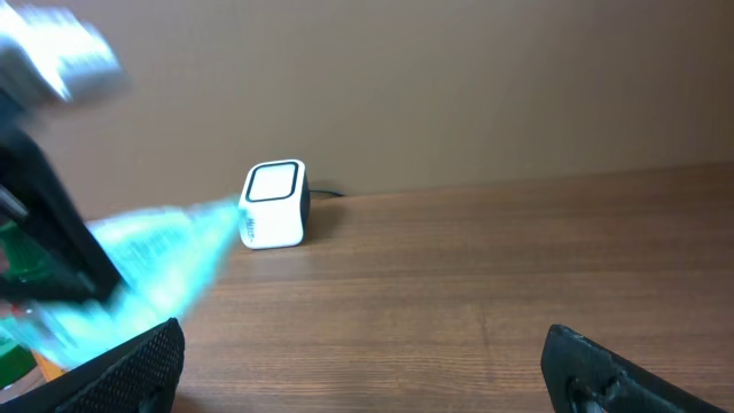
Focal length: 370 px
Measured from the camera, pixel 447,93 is 56.1 cm away.
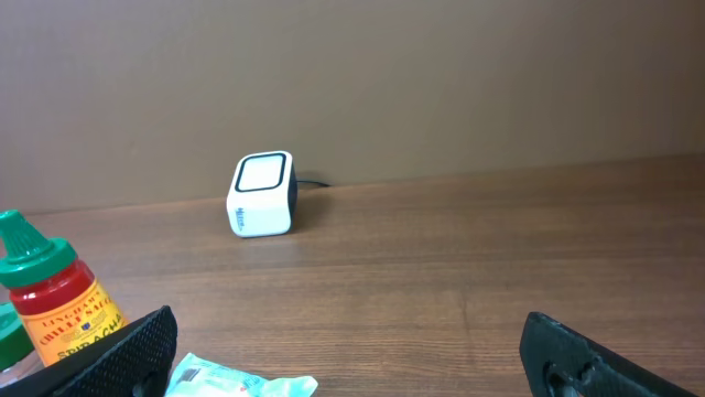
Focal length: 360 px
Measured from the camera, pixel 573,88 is 54.4 cm away.
